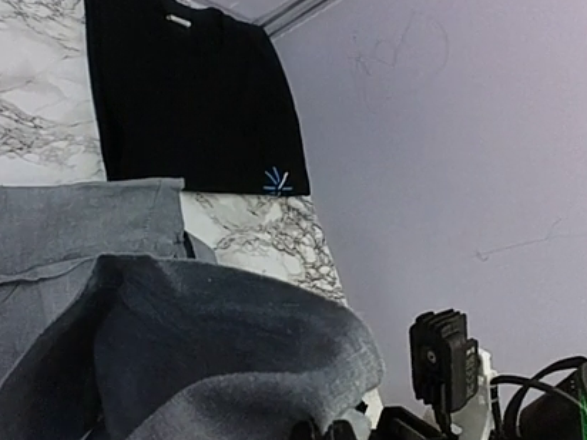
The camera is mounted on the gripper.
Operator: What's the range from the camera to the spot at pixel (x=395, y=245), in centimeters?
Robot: 64.6cm or so.
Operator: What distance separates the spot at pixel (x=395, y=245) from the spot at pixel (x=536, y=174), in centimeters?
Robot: Roughly 21.2cm in a straight line.
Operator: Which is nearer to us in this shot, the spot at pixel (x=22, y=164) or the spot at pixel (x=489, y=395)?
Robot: It's the spot at pixel (x=489, y=395).
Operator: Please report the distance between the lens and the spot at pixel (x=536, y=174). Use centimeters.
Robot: Roughly 54.1cm from the viewpoint.
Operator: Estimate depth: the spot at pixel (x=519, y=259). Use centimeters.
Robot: Roughly 55.5cm from the viewpoint.
